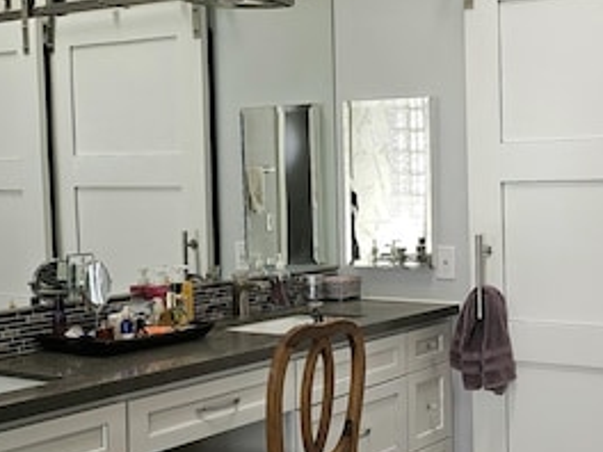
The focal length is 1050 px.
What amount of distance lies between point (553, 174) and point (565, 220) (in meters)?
0.15

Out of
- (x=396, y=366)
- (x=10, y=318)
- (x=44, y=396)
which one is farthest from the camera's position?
(x=396, y=366)

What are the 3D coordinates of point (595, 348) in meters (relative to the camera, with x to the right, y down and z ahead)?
(0.94, 0.39, 3.27)

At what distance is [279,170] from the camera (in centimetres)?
373

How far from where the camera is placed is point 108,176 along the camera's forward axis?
309 cm

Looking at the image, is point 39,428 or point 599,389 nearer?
point 39,428

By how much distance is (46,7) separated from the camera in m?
2.92

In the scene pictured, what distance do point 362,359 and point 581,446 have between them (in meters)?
1.11

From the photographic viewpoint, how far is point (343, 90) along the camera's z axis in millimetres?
3946

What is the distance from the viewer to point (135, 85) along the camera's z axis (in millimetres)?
3183

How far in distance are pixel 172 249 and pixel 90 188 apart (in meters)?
0.38

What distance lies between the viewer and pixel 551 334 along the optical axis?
3.36 metres

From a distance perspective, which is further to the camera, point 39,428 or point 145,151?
point 145,151

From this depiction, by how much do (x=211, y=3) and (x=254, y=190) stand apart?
64 cm

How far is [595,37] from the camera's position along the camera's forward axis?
3225 mm

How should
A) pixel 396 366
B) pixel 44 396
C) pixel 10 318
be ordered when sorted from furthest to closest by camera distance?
pixel 396 366
pixel 10 318
pixel 44 396

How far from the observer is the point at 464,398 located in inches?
144

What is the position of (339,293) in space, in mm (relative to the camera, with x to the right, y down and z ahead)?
(141, 245, 3821)

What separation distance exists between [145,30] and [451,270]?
1.31 metres

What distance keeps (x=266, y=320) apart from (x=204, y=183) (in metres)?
0.49

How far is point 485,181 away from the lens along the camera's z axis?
348cm

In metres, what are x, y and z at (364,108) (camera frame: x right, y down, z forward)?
(0.23, -0.43, 3.85)

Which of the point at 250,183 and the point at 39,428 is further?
the point at 250,183
